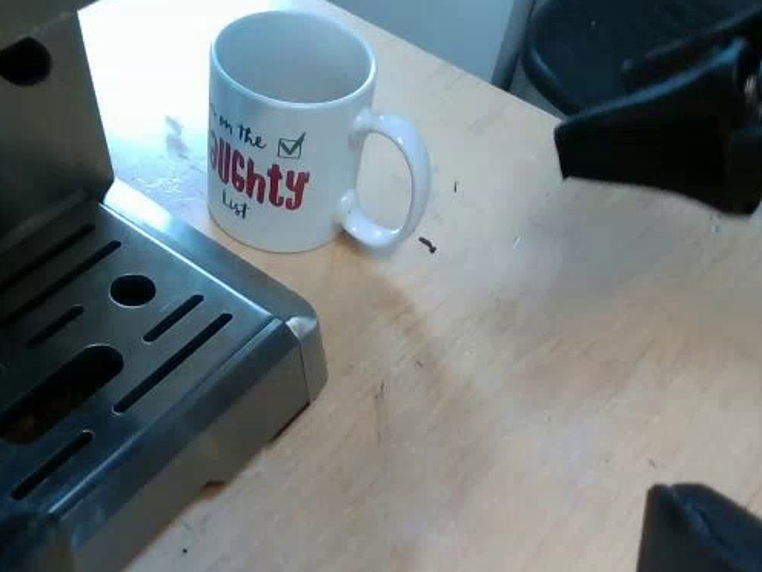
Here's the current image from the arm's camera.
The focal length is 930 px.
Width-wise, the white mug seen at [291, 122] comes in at 4.0 inches.
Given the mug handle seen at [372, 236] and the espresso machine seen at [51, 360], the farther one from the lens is the mug handle.
